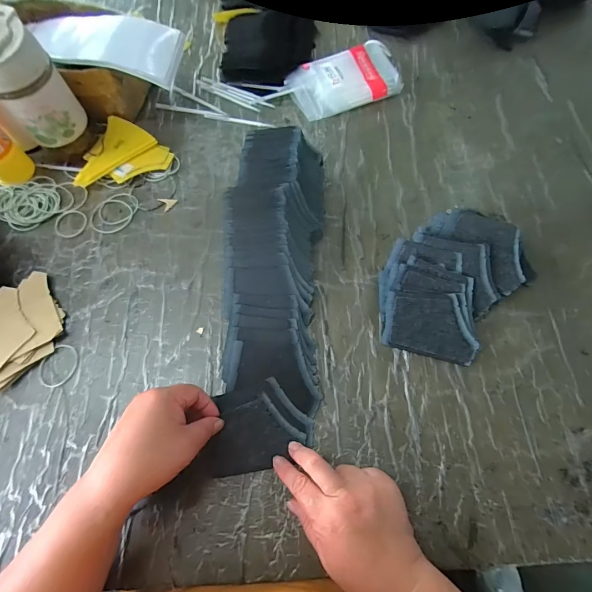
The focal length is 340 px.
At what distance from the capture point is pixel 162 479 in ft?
0.92

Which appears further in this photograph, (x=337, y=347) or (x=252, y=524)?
(x=337, y=347)

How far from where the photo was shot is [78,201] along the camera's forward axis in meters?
0.47

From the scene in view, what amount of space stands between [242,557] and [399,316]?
11.38 inches

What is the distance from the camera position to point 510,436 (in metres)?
0.36

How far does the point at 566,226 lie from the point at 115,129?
2.103 feet

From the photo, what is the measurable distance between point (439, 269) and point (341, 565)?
0.31m

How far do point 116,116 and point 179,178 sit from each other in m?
0.14

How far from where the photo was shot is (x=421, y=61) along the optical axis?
56.1 cm

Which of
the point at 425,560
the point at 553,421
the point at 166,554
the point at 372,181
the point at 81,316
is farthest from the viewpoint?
the point at 372,181

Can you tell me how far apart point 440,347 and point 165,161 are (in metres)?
0.45

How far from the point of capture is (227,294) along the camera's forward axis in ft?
1.34

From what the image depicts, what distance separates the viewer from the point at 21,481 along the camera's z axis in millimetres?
338

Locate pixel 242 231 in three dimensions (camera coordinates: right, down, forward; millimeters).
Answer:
(-65, -79, 415)

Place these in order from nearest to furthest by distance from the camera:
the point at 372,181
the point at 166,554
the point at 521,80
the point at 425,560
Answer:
the point at 425,560
the point at 166,554
the point at 372,181
the point at 521,80

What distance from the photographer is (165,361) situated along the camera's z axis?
38.7 centimetres

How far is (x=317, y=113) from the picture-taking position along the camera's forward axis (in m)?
0.52

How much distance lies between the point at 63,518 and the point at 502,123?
2.328ft

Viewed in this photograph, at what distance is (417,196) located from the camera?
1.562ft

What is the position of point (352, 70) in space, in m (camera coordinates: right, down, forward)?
(0.088, -0.351, 0.525)

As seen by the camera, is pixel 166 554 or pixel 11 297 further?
pixel 11 297

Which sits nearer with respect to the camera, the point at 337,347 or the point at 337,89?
the point at 337,347

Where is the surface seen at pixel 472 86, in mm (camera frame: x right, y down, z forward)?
(284, -337, 543)
